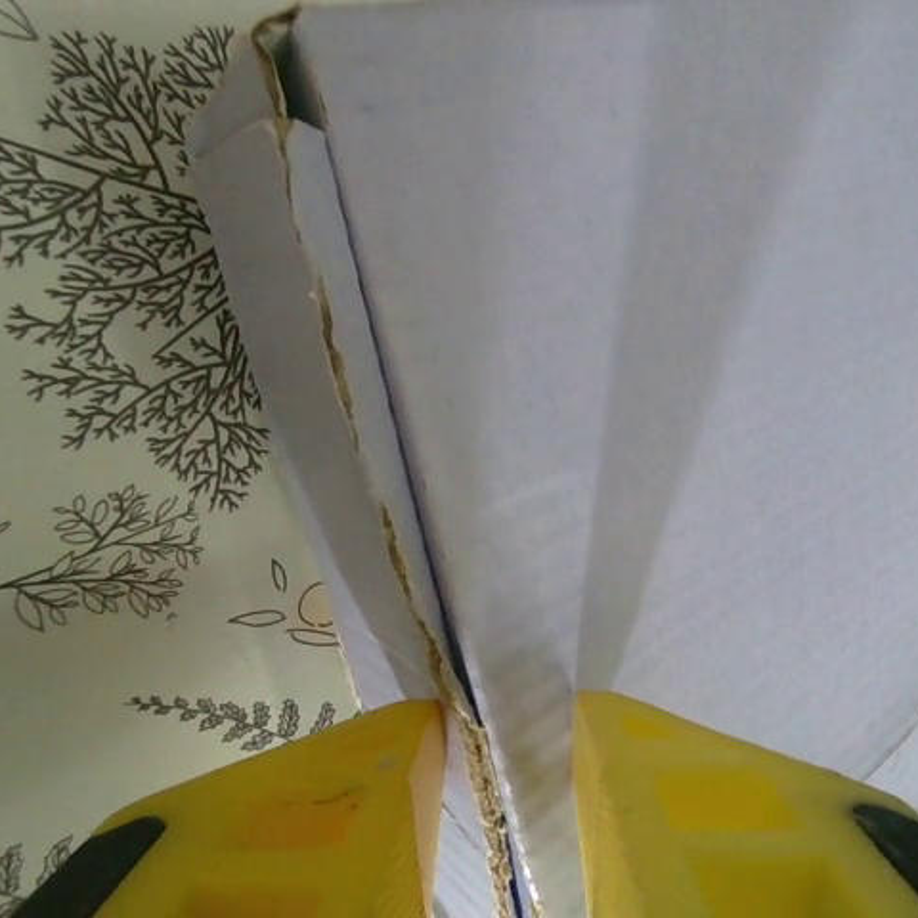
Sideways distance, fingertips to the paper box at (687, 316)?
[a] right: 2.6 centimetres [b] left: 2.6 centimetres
a
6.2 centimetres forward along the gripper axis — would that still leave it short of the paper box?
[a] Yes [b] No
b
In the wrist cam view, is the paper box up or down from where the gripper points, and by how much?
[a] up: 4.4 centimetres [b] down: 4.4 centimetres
a
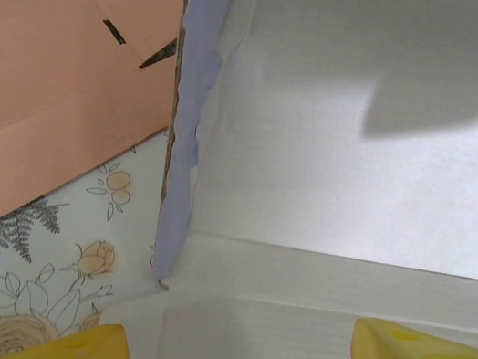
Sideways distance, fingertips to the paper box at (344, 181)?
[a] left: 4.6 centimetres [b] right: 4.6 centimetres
b
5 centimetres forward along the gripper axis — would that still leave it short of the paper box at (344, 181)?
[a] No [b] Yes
b
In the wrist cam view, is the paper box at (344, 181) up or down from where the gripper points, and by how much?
Up: 1.6 centimetres.
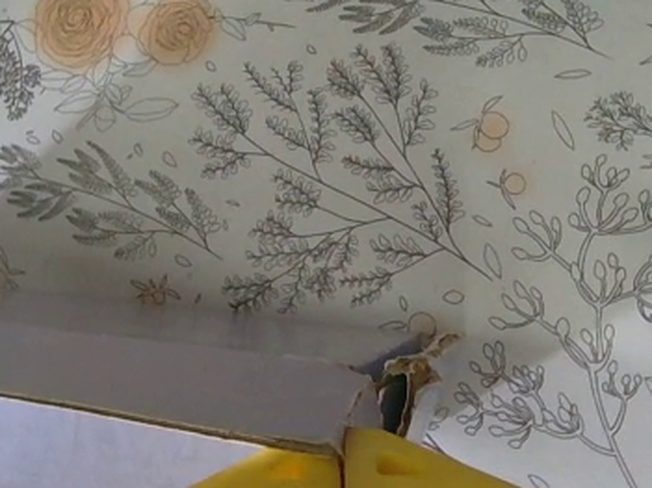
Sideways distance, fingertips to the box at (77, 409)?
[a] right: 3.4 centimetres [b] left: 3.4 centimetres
b
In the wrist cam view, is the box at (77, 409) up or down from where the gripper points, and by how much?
Up: 0.8 centimetres.
